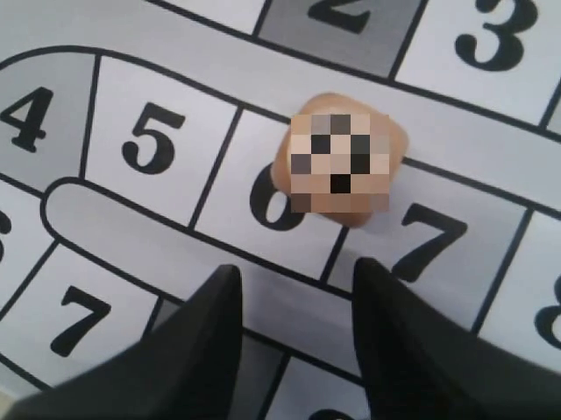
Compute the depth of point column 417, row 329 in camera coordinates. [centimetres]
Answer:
approximately 7.9 cm
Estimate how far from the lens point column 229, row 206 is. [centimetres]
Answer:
approximately 14.2 cm
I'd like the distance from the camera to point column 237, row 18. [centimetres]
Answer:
approximately 14.2 cm
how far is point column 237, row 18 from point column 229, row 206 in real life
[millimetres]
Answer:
approximately 61 mm
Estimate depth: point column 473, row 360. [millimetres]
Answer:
approximately 67 mm
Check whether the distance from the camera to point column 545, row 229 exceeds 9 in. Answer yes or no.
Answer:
no
